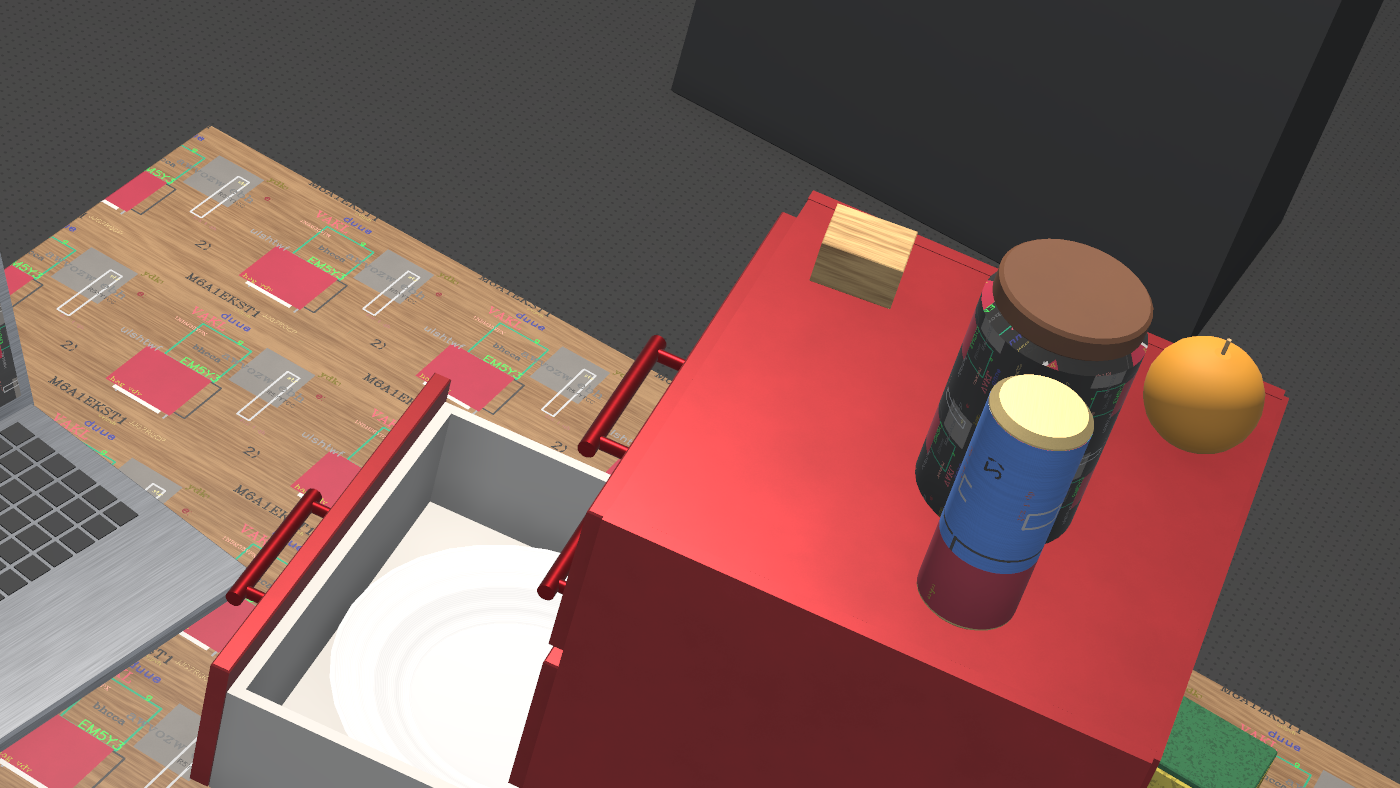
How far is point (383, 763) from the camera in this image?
5.480ft

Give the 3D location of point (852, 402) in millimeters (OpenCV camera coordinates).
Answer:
(83, 5, 1599)

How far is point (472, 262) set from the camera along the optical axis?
3.245 meters

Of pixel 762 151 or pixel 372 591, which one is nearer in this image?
pixel 372 591

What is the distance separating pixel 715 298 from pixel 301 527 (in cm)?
141.2

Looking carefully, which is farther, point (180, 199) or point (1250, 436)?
point (180, 199)

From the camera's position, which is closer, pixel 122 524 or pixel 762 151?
pixel 122 524

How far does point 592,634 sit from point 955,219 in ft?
6.558

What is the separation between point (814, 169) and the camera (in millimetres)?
3530

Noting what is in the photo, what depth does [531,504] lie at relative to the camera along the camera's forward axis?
1926mm

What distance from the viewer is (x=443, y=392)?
1.896m

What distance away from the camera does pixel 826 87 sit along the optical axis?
346.4 centimetres

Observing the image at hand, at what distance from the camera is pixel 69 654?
178.4 cm

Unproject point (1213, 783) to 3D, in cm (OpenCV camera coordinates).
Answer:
(33.1, 25.1, 189.2)

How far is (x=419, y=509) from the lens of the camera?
1.936 meters

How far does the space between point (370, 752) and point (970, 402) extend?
1.386 feet

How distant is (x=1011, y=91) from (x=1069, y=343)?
1932mm
